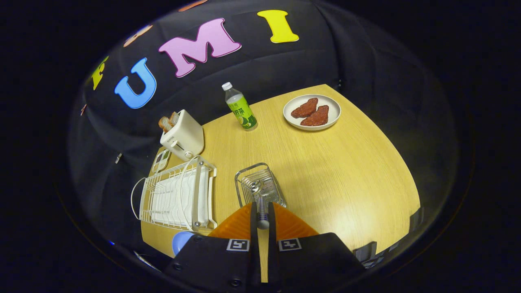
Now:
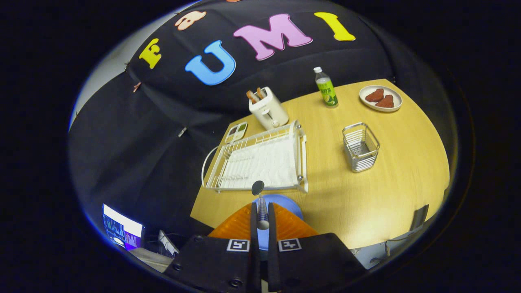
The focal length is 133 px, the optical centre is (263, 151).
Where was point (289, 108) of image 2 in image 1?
[208, 133]
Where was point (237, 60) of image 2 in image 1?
[158, 79]
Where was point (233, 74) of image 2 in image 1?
[155, 95]
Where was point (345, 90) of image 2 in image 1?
[271, 105]
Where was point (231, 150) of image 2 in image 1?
[155, 182]
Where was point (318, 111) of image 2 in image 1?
[234, 135]
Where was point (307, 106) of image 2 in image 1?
[225, 129]
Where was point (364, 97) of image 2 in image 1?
[290, 113]
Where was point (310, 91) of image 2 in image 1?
hidden
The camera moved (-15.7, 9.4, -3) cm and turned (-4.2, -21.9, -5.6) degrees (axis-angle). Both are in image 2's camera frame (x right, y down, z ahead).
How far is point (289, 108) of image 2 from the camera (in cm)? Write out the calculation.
In image 1: (208, 133)
Lens distortion: too large to triangulate
Depth by eye ~ 69.1 cm
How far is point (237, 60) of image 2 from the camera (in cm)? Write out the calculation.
In image 1: (158, 79)
Lens distortion: too large to triangulate
Depth by eye ~ 59.0 cm
